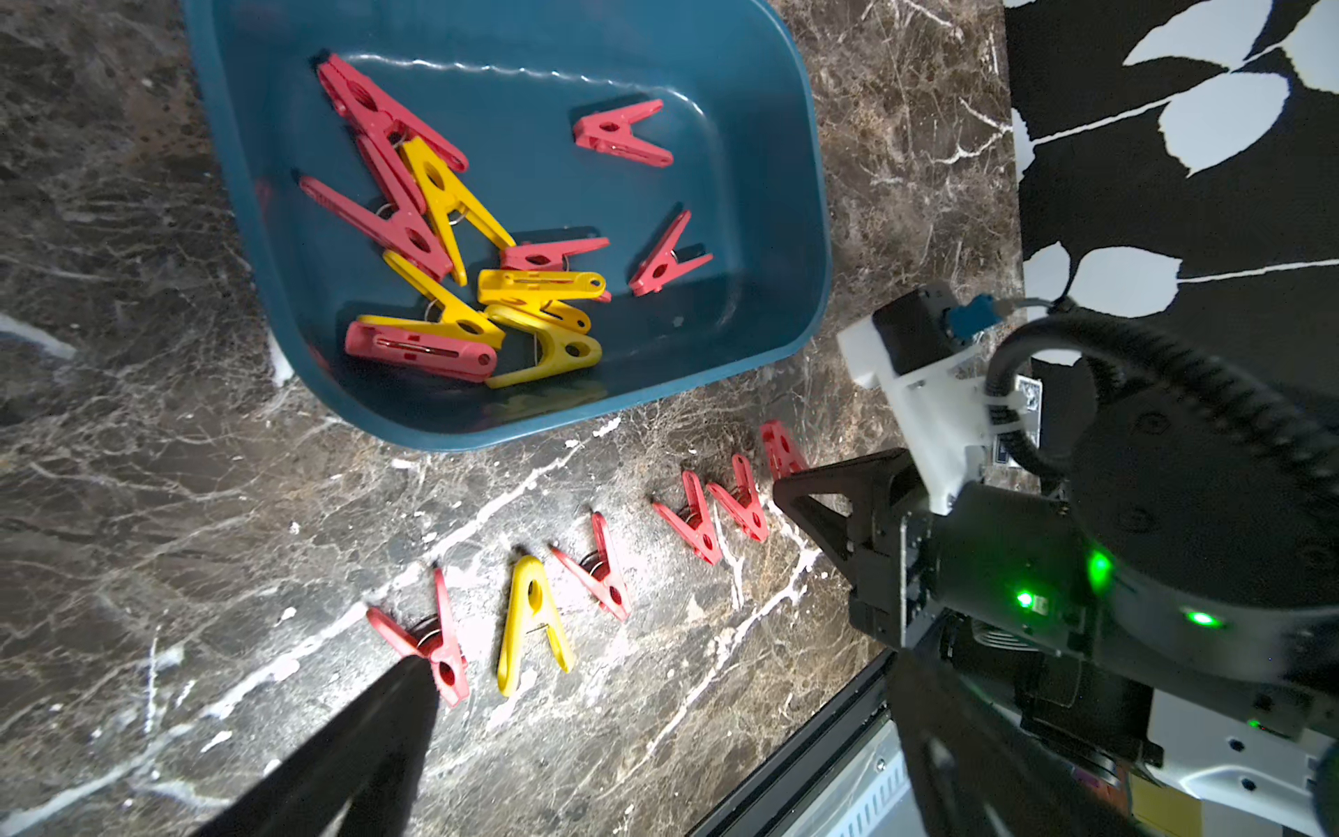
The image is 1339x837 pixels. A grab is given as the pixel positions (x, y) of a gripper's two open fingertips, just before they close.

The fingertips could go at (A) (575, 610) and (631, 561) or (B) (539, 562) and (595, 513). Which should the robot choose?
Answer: A

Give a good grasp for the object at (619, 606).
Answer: [[572, 603], [626, 552]]

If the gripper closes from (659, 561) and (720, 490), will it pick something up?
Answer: No

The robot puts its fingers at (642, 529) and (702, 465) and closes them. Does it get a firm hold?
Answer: Yes

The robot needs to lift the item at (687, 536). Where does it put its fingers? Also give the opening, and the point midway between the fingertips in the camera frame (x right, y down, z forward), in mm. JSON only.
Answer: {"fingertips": [[681, 583], [692, 442]], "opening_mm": 80, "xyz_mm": [17, 60, 285]}

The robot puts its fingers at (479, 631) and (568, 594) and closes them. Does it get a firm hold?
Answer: Yes

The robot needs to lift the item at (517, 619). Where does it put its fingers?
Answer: [[485, 621], [575, 605]]

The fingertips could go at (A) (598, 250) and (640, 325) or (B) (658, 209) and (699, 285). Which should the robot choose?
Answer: B

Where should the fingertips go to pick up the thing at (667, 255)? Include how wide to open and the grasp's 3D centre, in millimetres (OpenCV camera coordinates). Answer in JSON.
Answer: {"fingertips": [[642, 207], [693, 303]], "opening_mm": 57, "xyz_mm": [6, -80, 269]}

